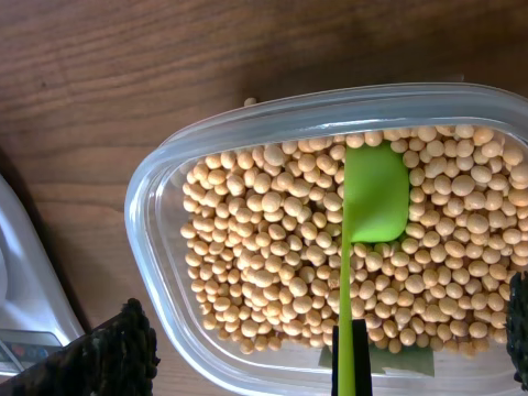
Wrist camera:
Which direction and how far sideways to align the fingertips with the scale at (23, 322)? No need to be exact.
left: 9 in

Tell me how much farther the gripper must advance to line up with the green spoon at (375, 218). No need to be exact.
about 2 in

What's the depth to the scale at (23, 322)? No need to be exact.
about 11 in

Do you need to move left to be aligned with the green spoon at (375, 218)? Reply YES or NO.
NO

